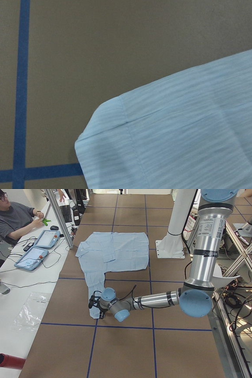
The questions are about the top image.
In this photo, of pixel (240, 37) and the cuff seen at (156, 153), the one closer to the camera is the cuff seen at (156, 153).
The camera depth at pixel (160, 174) is 170 mm.
The image puts pixel (179, 23) at a depth of 214 mm.
Relative to the camera, pixel (150, 115) sits at a depth of 184 mm.
The image puts pixel (127, 140) at a depth of 176 mm.
